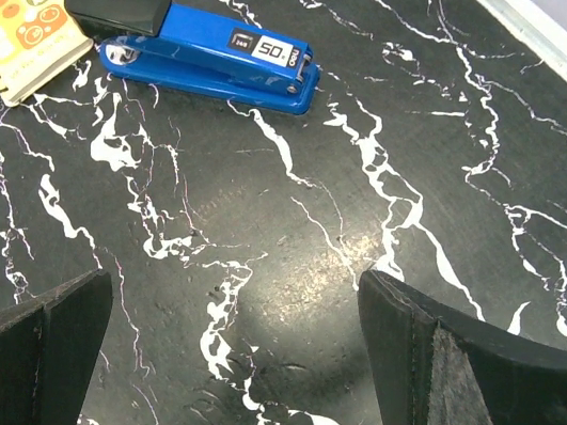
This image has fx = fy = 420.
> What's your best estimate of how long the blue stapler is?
14.3 cm
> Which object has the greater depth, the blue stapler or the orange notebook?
the orange notebook
